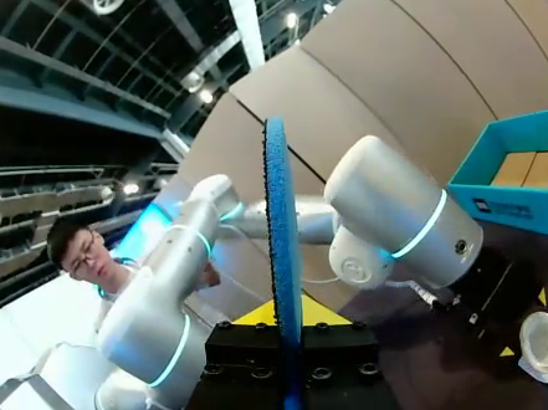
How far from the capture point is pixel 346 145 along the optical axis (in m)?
1.656

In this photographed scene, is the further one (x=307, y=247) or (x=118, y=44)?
(x=118, y=44)

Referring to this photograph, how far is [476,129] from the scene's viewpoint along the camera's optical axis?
1.512m

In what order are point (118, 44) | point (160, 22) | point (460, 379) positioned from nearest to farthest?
point (460, 379) < point (118, 44) < point (160, 22)

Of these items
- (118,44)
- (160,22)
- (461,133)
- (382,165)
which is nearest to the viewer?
(382,165)

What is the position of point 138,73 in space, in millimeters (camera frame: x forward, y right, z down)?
(5076, -3285, -3078)

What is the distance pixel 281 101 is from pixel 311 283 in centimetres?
133.2

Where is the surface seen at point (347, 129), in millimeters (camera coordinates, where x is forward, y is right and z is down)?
(1672, 491, -510)

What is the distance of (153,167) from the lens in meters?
7.006

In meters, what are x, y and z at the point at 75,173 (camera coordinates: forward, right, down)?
(5.348, -5.206, -0.790)

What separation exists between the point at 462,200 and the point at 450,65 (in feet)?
4.946

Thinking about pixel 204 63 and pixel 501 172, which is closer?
pixel 501 172

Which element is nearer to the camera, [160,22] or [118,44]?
[118,44]

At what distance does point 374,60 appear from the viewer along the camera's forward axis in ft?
5.208

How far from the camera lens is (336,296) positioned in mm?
1922

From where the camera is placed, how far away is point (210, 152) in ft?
5.817

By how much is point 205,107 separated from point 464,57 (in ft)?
21.829

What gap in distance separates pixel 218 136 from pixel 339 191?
5.156 ft

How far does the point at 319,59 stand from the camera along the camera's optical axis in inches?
67.37

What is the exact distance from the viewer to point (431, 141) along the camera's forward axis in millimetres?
1672

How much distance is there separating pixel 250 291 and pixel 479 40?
106.31 inches

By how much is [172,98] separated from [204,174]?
19.182 feet

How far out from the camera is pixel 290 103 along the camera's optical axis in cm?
161.1
